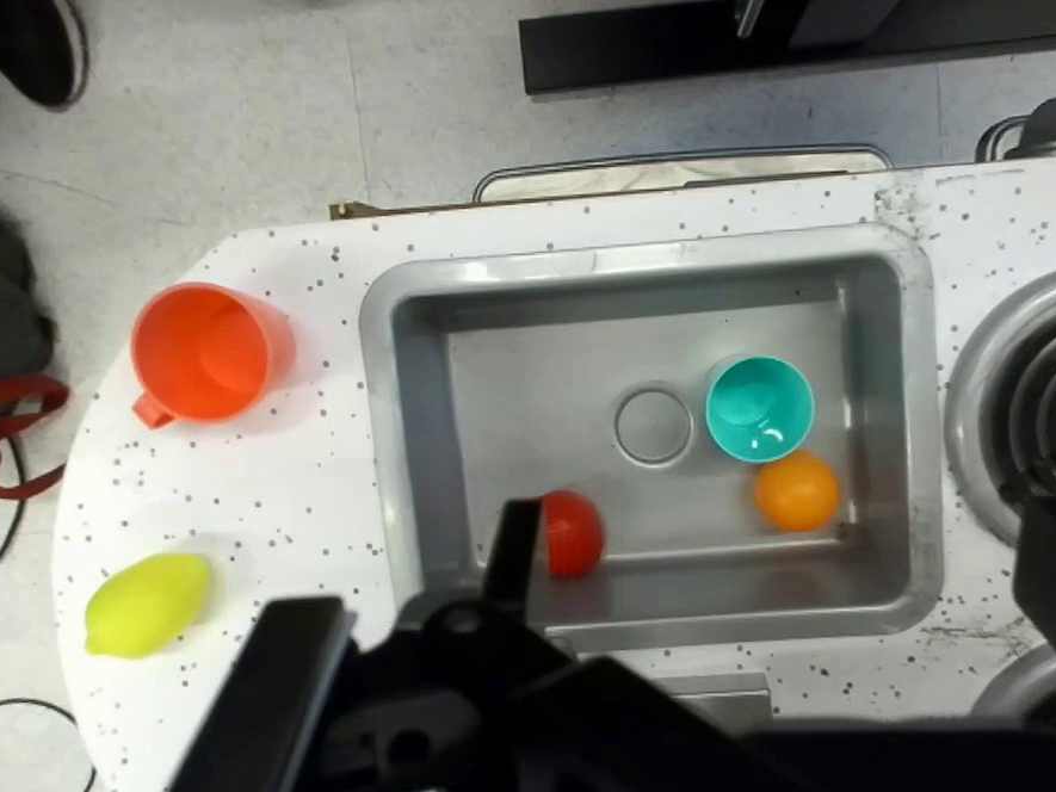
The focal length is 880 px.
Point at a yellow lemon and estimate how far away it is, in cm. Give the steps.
Position in the image: (146, 606)
Edge pixels: (149, 557), (149, 656)
Size in the image = 656 − 557 = 99 px
Real size ≈ 4.3 cm
Distance = focal length × real size / size in the image = 880 × 4.3 / 99 = 38.2 cm
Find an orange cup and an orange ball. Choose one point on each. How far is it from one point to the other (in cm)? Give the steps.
Orange cup: pixel (196, 356), depth ≈ 38.8 cm
Orange ball: pixel (798, 490), depth ≈ 41.9 cm
Offset in the image plane ≈ 27.9 cm
Depth offset = 41.9 − 38.8 = 3.1 cm
Straight-line distance = √(offset in the image plane² + depth offset²) = √(27.9² + 3.1²) = 28.1 cm
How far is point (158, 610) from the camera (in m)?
0.384
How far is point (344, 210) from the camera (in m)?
0.398
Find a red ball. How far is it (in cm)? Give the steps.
Position in the image: (572, 534)
Edge pixels: (569, 492), (577, 578)
Size in the image = √((577 − 569)² + (578 − 492)²) = 86 px
Real size ≈ 4.4 cm
Distance = focal length × real size / size in the image = 880 × 4.4 / 86 = 45.0 cm
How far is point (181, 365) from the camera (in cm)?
37.9
